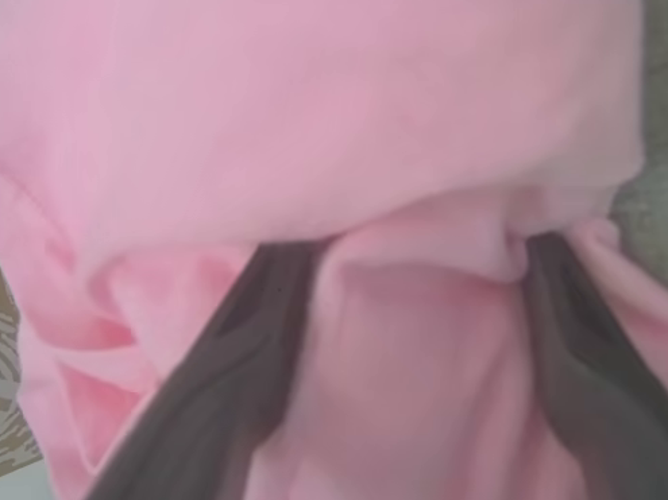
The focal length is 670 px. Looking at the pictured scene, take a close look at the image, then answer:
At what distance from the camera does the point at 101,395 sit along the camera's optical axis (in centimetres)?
15.0

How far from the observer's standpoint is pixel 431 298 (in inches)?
3.71

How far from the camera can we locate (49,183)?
149mm

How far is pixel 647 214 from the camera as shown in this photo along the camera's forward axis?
3.63 inches

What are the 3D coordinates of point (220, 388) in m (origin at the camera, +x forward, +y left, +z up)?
(0.085, 0.013, -0.017)

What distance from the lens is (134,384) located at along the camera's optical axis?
0.145m

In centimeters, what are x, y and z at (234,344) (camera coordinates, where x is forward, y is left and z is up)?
(8.9, 1.3, -1.2)

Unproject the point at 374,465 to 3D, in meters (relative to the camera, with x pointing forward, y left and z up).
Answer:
(0.095, -0.006, -0.030)

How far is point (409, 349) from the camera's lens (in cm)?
9.2

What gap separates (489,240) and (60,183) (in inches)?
3.81

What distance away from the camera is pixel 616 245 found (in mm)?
97

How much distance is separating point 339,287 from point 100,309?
0.218ft

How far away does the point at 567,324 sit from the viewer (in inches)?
3.46

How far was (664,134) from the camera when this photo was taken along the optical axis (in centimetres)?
8.6

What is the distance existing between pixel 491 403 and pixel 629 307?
24mm

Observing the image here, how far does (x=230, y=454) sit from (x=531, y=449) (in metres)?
0.042

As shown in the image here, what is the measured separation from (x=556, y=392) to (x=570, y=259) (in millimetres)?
20
